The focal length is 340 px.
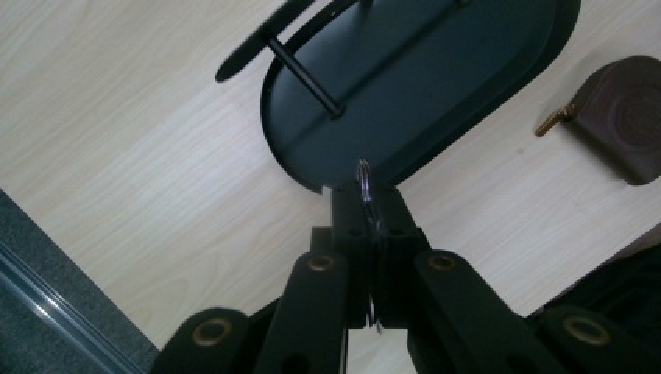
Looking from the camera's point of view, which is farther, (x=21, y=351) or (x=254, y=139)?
(x=21, y=351)

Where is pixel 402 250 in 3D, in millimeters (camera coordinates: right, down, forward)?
(17, 15, 79)

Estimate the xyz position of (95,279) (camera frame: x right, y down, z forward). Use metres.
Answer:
(-0.231, 0.091, 0.330)

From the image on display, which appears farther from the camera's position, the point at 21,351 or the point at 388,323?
the point at 21,351

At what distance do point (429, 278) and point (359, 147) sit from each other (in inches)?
10.05

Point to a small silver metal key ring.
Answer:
(364, 190)

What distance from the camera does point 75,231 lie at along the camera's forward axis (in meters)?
0.320

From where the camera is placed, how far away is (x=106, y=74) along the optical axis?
0.295 meters

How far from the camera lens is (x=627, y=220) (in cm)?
33.9

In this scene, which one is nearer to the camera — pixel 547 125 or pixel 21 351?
pixel 547 125

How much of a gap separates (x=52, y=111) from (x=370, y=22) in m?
0.293

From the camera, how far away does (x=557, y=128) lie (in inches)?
12.62

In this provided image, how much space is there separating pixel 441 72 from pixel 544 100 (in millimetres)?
103

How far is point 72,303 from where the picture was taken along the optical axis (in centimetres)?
104.8

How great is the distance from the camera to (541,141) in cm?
32.2

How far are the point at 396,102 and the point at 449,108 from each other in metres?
0.050

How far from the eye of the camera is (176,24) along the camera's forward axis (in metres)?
0.290

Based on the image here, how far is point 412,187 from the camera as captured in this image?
0.324 meters
